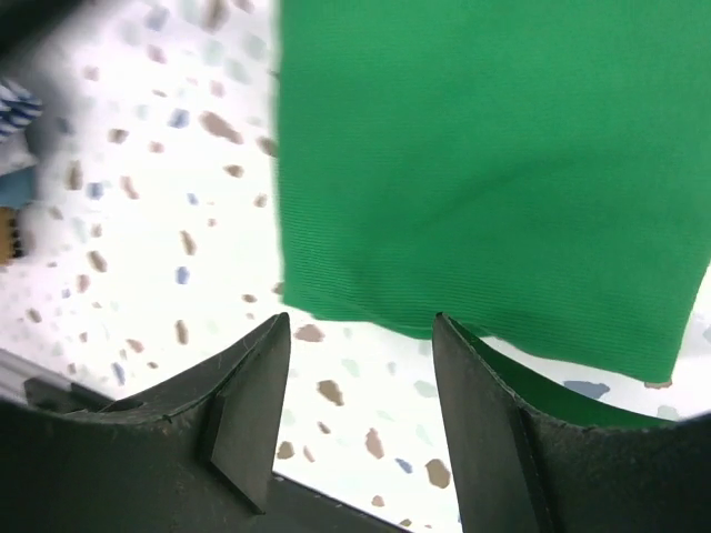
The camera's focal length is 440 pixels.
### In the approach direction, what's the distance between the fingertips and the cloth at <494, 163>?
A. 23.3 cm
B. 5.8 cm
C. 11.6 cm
B.

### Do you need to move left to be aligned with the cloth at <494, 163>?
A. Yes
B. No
B.

